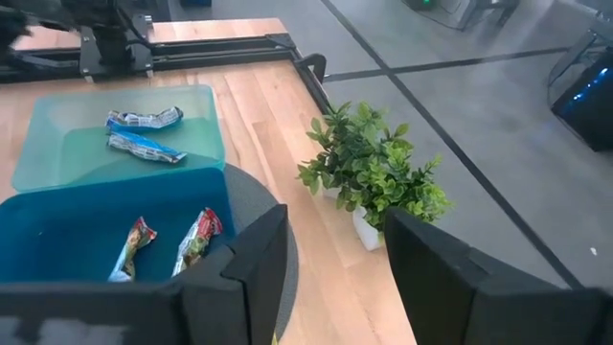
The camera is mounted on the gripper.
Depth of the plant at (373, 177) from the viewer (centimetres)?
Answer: 39.2 cm
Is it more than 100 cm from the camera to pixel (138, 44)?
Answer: No
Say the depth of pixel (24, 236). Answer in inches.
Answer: 14.9 in
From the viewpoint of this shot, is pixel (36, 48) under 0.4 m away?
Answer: No
